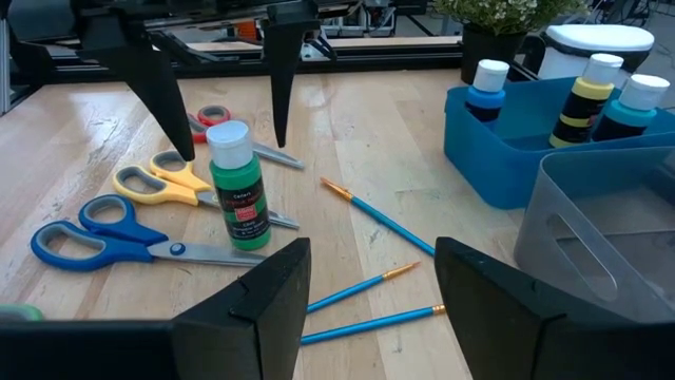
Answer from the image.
<question>In Hebrew reading order, which of the yellow-handled scissors or the blue paint bottle located at (483, 103) would be read last?
a. the blue paint bottle
b. the yellow-handled scissors</question>
<answer>b.</answer>
<question>In pixel coordinates where y counts downward from the top row, which of the blue paint bottle located at (483, 103) or the green paint bottle located at (235, 163) has the smaller y value?
a. the green paint bottle
b. the blue paint bottle</question>
<answer>b.</answer>
<question>If a visual-servo error is the yellow-handled scissors's pixel position minus the blue paint bottle located at (483, 103)'s, does the x part of that error point left or right?
a. left
b. right</question>
<answer>a.</answer>
<question>Would the blue bin located at (496, 157) have to move rightward in the picture to reach its centre?
a. no
b. yes</question>
<answer>a.</answer>
<question>Would swinging the camera left bring the green paint bottle located at (235, 163) closer to the middle of the image?
a. yes
b. no</question>
<answer>a.</answer>
